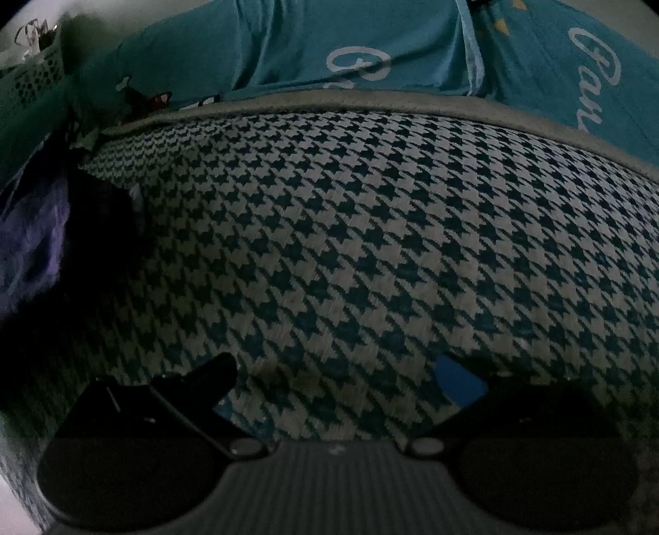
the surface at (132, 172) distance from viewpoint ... 31.2 cm
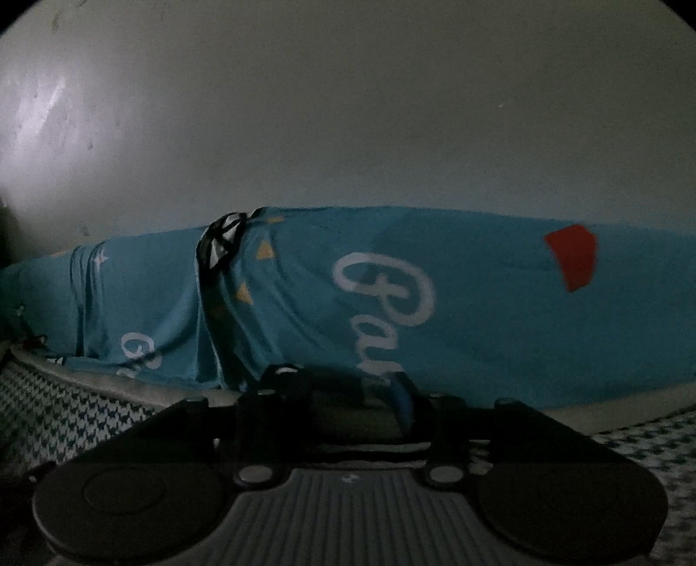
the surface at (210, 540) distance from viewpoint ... 3.7 cm
